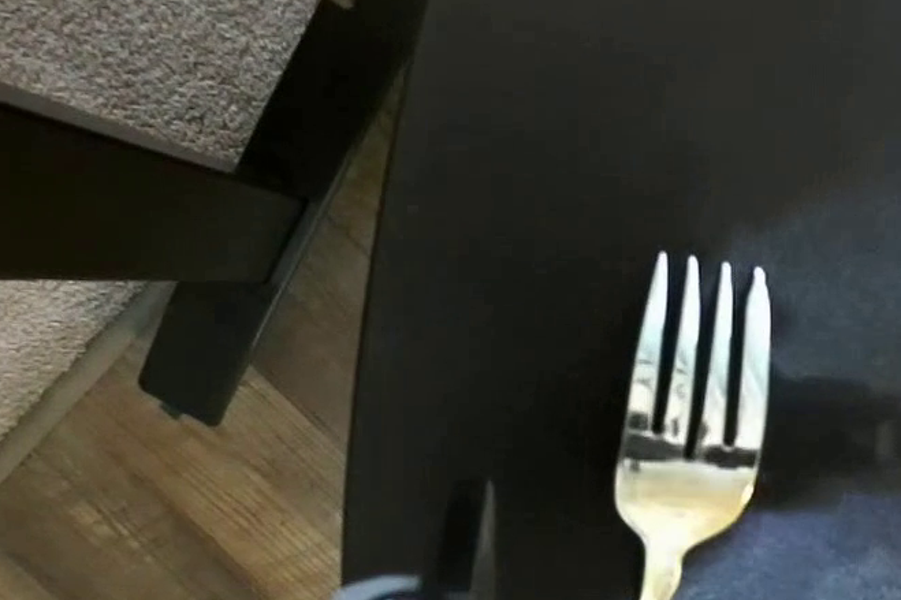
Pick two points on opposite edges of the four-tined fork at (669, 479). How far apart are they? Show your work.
Physical size: about 2.6 cm
Opposite edges: (616, 471), (752, 493)
Apparent size = sqrt((752 - 616)^2 + (493 - 471)^2) = 138 px
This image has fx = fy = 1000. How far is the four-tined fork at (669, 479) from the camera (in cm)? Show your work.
Distance = focal length * physical size / apparent size = 1000 * 2.6 / 138 = 18.8 cm
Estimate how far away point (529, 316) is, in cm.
20.0
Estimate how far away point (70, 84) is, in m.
0.89
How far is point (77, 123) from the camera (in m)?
0.48
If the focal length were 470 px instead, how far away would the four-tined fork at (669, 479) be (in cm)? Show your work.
Distance = focal length * physical size / apparent size = 470 * 2.6 / 138 = 8.9 cm
